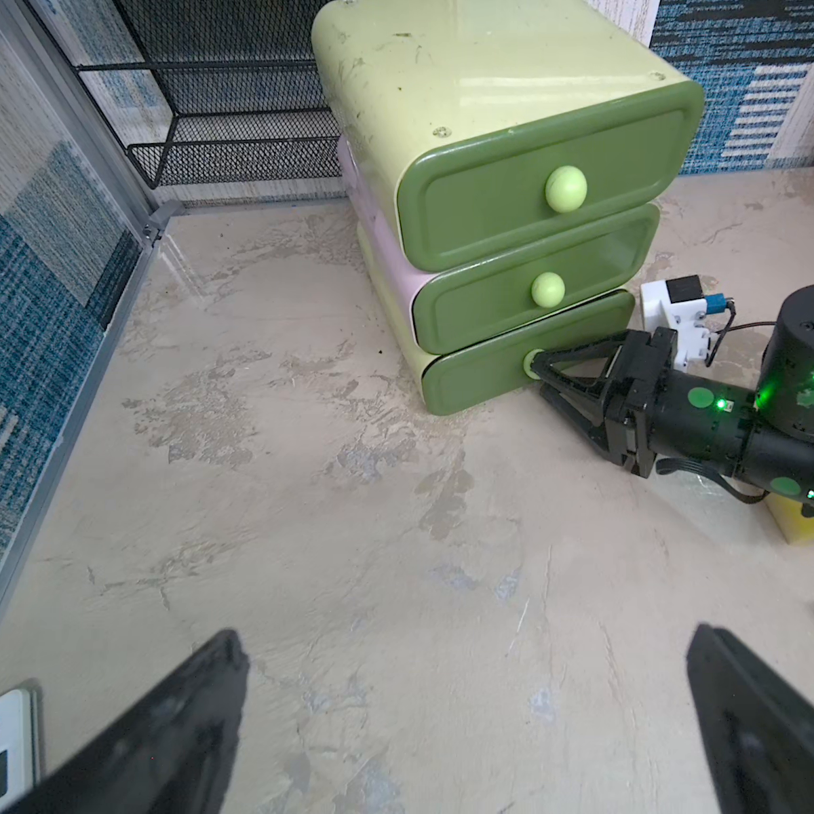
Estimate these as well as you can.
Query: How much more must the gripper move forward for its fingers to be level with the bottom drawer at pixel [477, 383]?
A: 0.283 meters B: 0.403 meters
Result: A
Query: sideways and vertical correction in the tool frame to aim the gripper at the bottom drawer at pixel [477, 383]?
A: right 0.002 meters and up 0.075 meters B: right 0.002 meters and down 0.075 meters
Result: B
